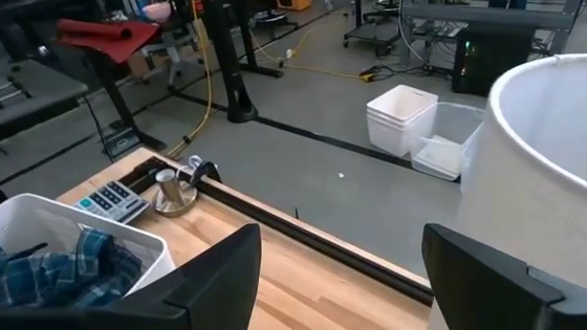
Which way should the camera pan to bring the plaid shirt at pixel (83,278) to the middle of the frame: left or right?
Left

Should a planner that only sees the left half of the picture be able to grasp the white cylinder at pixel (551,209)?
No

